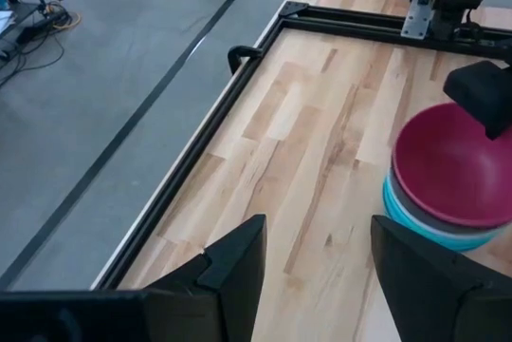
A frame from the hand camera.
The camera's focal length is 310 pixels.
how much sideways and how much vertical for the gripper to target the blue bowl at column 464, row 243
I need it in cm.
right 18.4 and down 13.5

What distance is the red bowl at column 472, row 177 from the robot's fingertips? I need it in cm. Just the number.
34.2

Forward distance along the tool axis, fingertips to the blue bowl at column 464, row 243? I need it in cm. Just the number.
20.0

